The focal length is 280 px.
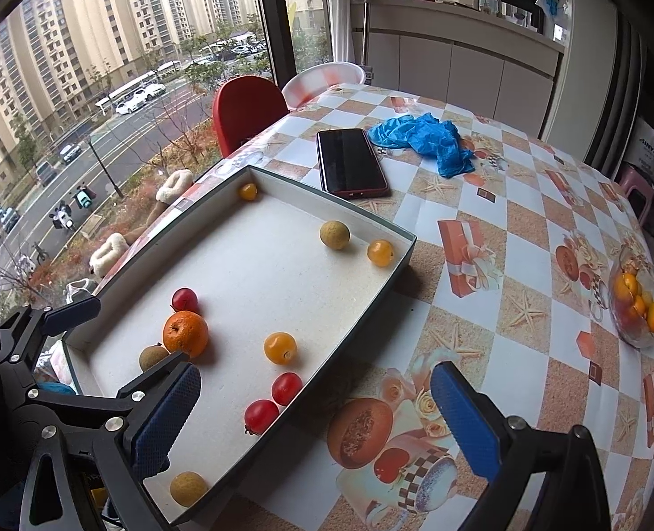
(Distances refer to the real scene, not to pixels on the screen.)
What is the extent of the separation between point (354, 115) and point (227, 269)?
368mm

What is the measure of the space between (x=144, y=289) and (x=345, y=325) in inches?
7.99

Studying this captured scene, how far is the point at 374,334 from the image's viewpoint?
0.203 m

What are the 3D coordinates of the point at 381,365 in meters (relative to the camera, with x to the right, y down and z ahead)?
(0.041, 0.072, 0.188)

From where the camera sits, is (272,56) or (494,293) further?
(272,56)

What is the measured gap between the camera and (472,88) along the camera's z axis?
1.102m

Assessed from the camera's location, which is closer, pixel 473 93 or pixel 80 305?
pixel 80 305

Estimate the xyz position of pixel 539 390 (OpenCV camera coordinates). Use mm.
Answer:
(178, 98, 158)

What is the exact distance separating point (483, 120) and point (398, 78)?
114.2 centimetres

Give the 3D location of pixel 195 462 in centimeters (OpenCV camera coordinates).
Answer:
(-9.3, 13.9, 14.2)

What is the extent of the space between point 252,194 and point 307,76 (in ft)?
3.813

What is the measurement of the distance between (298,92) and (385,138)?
1.029 m

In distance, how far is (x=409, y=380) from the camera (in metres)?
0.179

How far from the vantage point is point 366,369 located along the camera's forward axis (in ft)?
0.612

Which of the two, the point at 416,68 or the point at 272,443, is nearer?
the point at 272,443

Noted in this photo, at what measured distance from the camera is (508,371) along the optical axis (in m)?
0.173

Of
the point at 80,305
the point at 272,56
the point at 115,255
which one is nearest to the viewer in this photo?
the point at 80,305

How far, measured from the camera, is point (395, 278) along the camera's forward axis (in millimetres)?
216

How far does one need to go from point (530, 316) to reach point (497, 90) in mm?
1482

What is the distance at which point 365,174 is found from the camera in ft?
1.023

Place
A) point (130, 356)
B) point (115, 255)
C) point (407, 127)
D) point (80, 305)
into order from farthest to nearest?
point (115, 255) → point (407, 127) → point (130, 356) → point (80, 305)

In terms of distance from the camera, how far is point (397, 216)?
279 millimetres

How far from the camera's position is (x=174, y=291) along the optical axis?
0.232 metres
